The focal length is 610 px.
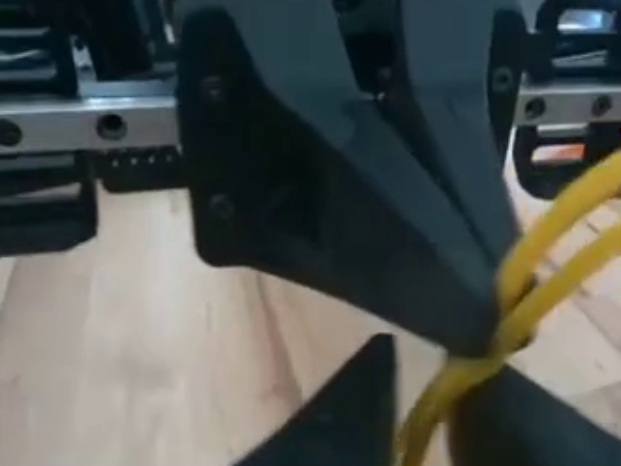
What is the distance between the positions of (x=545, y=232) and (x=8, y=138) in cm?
11.0

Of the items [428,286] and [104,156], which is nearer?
[428,286]

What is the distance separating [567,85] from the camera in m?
0.155

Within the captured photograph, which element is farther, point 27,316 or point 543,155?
point 27,316

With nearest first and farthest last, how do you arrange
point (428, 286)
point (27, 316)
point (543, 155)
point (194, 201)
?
point (428, 286) → point (194, 201) → point (543, 155) → point (27, 316)

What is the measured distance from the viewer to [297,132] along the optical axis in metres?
0.106

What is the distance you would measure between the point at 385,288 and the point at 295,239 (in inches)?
1.22

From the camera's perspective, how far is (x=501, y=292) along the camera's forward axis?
0.077m

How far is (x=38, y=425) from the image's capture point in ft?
0.857

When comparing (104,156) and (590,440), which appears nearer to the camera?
(590,440)

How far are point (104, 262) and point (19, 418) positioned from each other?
117 mm

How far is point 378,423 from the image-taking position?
0.069 m

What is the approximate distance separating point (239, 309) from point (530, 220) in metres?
0.176

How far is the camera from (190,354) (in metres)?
0.286

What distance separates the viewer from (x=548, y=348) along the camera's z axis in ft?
0.837

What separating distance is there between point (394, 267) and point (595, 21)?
0.357 ft

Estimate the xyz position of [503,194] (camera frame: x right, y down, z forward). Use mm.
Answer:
(30, -6, 91)

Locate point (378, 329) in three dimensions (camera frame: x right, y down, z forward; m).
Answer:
(0.032, 0.046, 0.283)

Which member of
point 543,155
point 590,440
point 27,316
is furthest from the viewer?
point 27,316

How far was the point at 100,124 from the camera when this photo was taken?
0.134 meters

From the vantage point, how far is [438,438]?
22.3cm

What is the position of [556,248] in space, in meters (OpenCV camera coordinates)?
(0.133, 0.009, 0.316)

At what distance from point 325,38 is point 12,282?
0.303 metres
